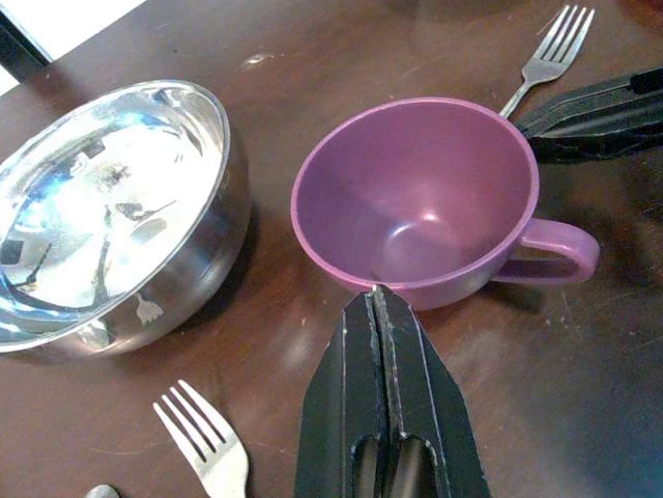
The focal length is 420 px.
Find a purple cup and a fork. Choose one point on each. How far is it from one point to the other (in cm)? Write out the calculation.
Purple cup: at (415, 197), depth ≈ 23.0 cm
Fork: at (210, 445), depth ≈ 19.8 cm
Difference across the image ≈ 16.0 cm
Depth difference = 23.0 − 19.8 = 3.2 cm
Distance = √(difference across the image² + depth difference²) = √(16.0² + 3.2²) = 16.3 cm
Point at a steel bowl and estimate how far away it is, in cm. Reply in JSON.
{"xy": [125, 204], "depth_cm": 26.2}
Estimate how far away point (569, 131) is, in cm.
16.9
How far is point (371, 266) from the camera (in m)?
0.222
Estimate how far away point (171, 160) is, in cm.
26.3
